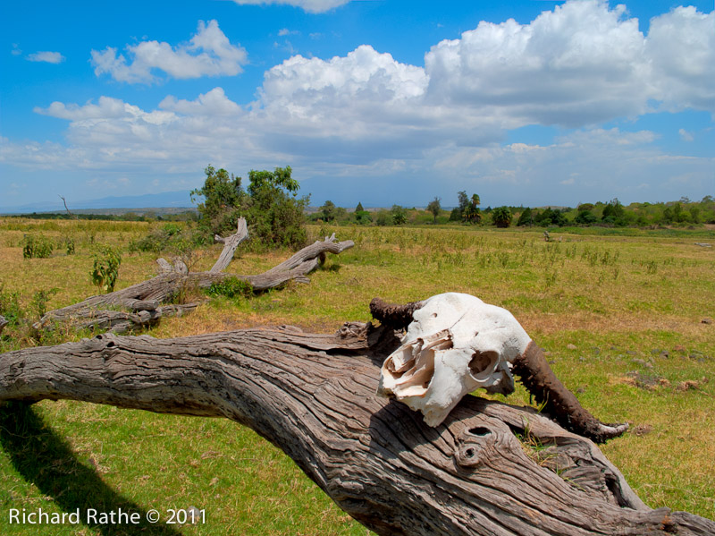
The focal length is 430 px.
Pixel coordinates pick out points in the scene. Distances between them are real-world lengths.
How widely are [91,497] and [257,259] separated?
41.8ft

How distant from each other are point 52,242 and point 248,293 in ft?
34.9

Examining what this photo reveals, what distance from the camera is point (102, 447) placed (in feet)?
14.6

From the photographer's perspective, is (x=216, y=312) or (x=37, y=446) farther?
(x=216, y=312)

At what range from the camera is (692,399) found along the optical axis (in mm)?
6129

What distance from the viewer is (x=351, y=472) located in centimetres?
196

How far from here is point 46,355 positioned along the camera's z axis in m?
3.95

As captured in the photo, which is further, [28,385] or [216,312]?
[216,312]

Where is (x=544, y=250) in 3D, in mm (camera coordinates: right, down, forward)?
(9088, -824, 21062)

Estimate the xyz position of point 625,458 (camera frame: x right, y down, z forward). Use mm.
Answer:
(2833, 2015, 4594)

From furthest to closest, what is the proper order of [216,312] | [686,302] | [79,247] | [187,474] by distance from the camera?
[79,247]
[686,302]
[216,312]
[187,474]

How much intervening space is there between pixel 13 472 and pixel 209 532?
2027 mm

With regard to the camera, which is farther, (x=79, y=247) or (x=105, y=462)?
(x=79, y=247)

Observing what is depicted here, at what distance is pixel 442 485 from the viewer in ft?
5.70

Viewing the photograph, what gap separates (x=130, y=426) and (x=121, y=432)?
5.9 inches

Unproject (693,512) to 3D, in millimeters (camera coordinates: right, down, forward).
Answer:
(2880, 2089, 3715)

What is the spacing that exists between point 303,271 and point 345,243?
11.3 feet

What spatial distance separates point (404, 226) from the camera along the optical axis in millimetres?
45000

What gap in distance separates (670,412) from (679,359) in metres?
2.59

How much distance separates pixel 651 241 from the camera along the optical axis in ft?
97.1

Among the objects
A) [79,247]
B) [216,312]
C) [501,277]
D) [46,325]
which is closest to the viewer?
[46,325]

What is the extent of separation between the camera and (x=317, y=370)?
8.27 feet

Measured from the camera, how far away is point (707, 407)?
231 inches
